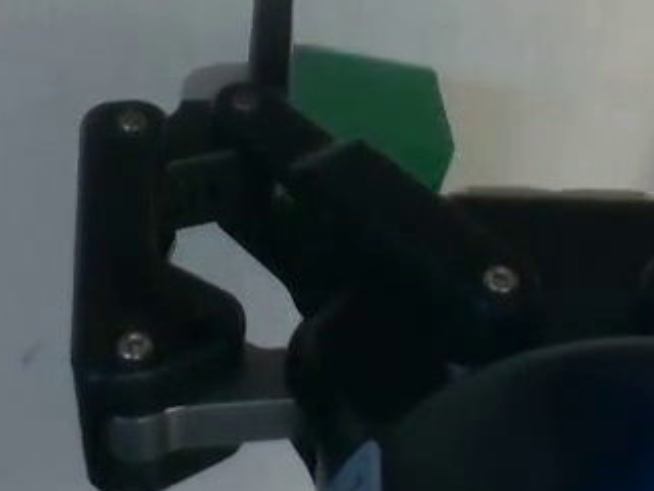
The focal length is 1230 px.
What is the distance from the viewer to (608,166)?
44.0 centimetres

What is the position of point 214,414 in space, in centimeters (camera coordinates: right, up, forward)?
(-1.3, -2.0, 14.9)

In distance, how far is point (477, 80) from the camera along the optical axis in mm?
415

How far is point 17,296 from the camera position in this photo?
18.17 inches

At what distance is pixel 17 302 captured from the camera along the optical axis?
46.4cm

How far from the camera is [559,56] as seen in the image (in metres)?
0.411

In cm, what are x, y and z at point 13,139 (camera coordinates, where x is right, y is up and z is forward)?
(-10.6, 3.6, 42.0)

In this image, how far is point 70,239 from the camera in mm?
447

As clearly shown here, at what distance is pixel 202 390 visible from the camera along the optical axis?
15.1 cm

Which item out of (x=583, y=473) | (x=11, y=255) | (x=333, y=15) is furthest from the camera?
(x=11, y=255)

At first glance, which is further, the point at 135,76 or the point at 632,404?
the point at 135,76

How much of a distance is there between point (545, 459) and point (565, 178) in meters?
0.338

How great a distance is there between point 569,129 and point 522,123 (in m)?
0.017

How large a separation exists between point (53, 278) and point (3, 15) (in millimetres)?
108

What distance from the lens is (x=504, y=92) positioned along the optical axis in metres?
0.418

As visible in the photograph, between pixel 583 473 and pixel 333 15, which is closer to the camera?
pixel 583 473

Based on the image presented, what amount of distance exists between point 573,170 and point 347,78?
96 millimetres

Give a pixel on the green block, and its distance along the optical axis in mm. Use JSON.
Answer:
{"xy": [373, 108], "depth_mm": 386}
